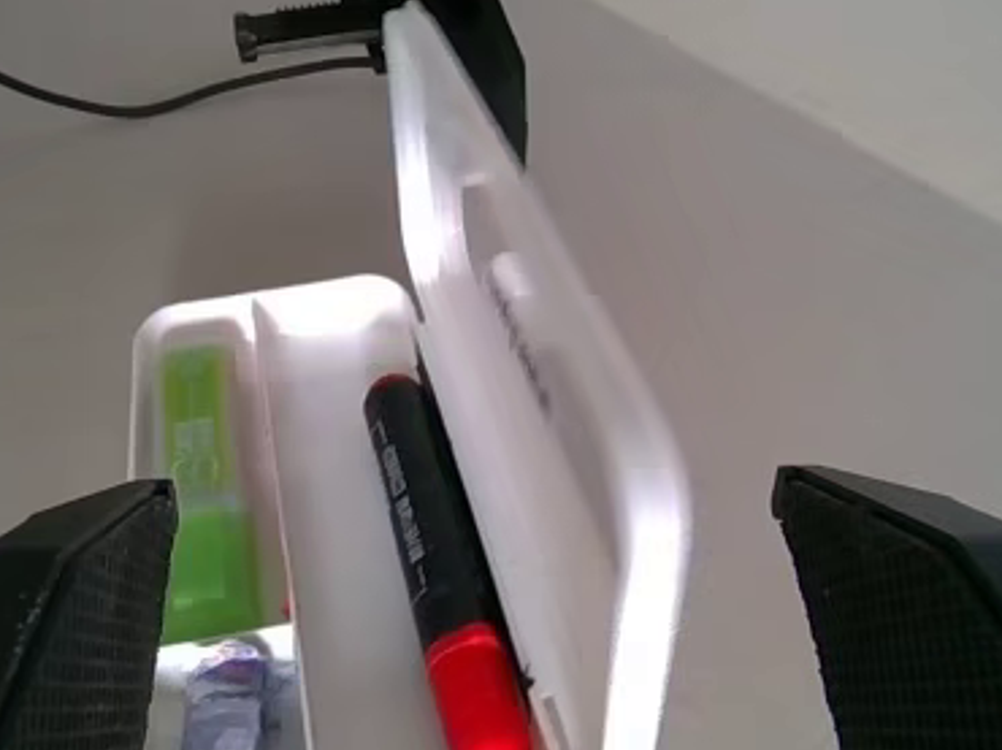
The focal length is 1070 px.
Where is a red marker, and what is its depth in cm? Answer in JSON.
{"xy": [434, 561], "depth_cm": 25.4}
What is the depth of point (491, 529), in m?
0.24
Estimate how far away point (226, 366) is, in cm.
32.5
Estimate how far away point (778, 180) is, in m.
0.43
